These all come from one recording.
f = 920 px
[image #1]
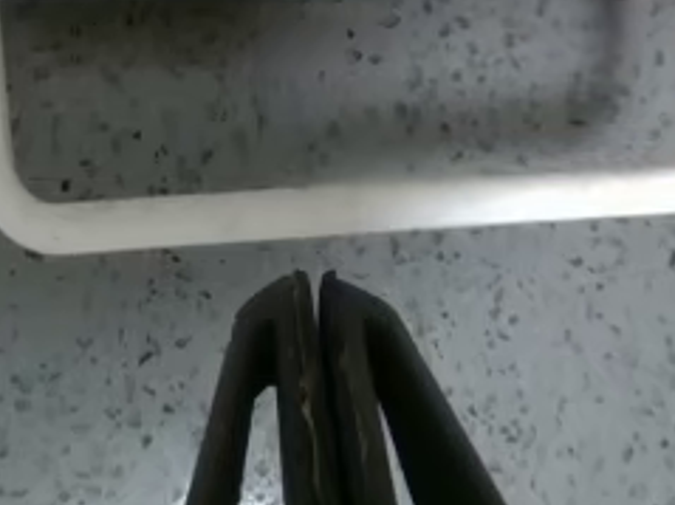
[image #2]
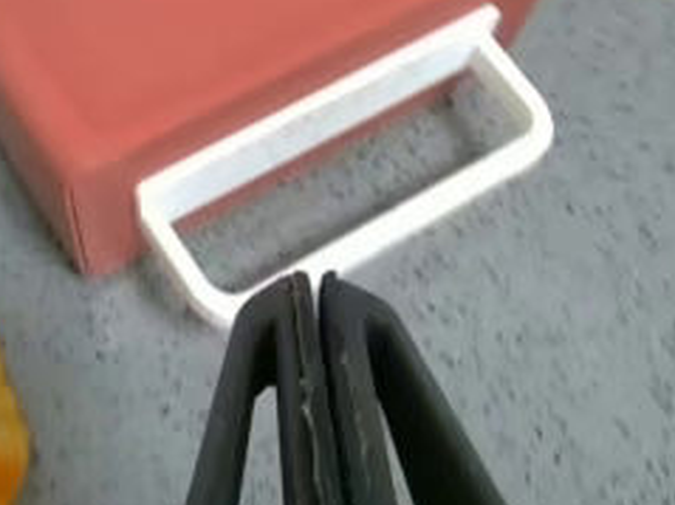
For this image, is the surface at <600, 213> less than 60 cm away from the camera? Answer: Yep.
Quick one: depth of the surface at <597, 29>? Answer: 42 cm.
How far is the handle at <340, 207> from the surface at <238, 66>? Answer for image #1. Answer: 6 cm.
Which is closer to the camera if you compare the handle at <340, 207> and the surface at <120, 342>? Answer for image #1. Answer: The handle at <340, 207>.
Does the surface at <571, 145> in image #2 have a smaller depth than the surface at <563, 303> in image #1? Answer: Nope.
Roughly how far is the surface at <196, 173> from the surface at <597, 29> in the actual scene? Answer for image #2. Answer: 21 cm.
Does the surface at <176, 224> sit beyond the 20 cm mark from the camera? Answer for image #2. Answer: Yep.
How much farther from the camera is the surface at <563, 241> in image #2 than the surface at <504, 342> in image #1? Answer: 15 cm.
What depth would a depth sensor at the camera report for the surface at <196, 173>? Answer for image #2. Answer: 30 cm.
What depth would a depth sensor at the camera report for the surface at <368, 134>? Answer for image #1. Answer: 22 cm.
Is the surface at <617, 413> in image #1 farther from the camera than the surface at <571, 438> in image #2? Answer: Nope.
